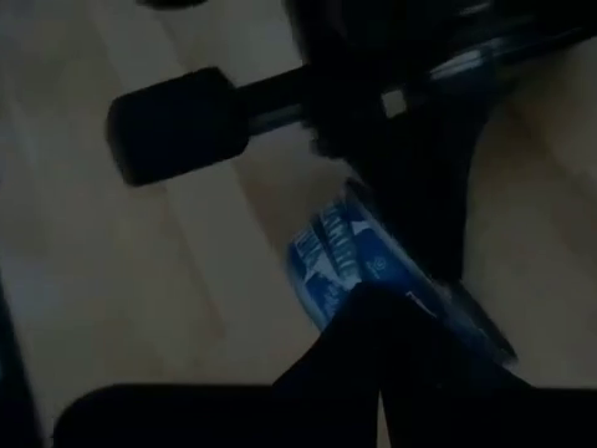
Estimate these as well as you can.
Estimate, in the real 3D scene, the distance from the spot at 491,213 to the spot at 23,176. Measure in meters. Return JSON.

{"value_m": 0.312}

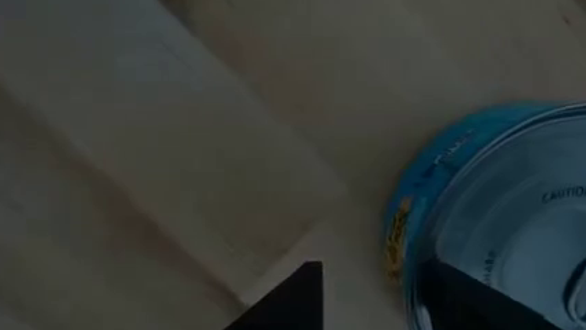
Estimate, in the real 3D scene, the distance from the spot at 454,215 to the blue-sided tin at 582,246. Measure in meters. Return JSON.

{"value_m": 0.034}

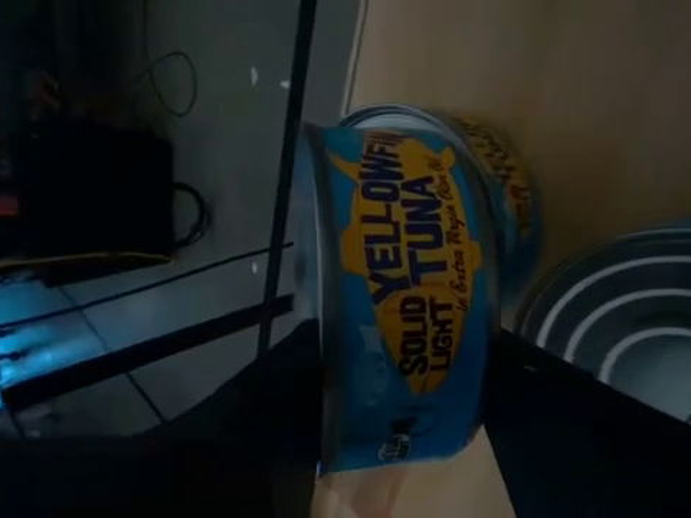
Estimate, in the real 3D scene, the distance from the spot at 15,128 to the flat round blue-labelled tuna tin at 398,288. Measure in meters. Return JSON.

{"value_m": 2.692}

